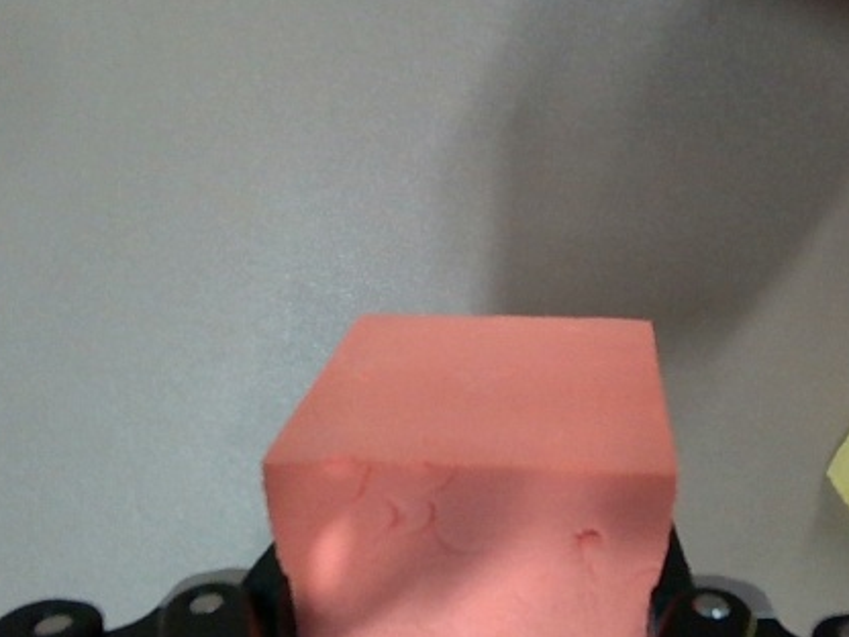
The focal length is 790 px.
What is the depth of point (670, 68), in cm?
20.6
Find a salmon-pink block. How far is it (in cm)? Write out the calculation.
Location: (472, 468)
Edges: (274, 527), (668, 527)
Apparent span = 668 - 274 = 394 px
Actual span ≈ 6.0 cm
Distance = focal length · actual span / apparent span = 790 · 6.0 / 394 = 12.0 cm
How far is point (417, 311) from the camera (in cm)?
22.8
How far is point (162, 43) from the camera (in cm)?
21.2
